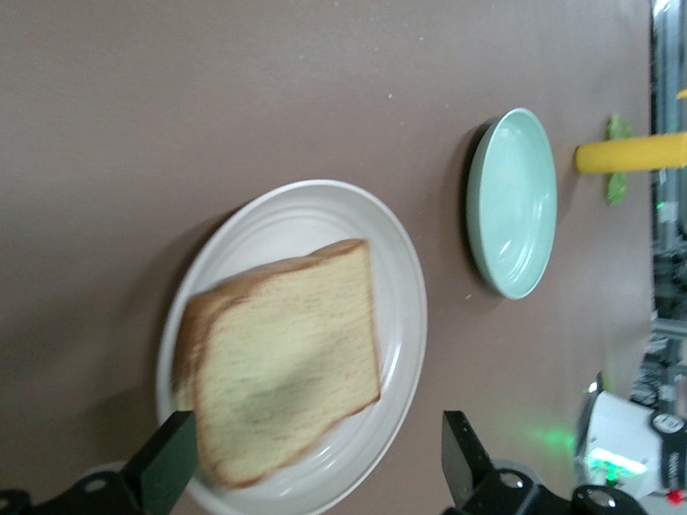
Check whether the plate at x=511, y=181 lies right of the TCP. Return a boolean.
true
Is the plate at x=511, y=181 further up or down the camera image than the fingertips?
up
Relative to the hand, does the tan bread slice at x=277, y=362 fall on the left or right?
left
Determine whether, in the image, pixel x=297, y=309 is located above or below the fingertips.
above
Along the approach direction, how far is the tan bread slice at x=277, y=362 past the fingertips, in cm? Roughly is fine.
6 cm
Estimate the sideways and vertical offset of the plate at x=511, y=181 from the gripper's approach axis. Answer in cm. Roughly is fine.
right by 20 cm and up by 13 cm
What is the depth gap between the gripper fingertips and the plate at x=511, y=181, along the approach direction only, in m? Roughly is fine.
0.32 m
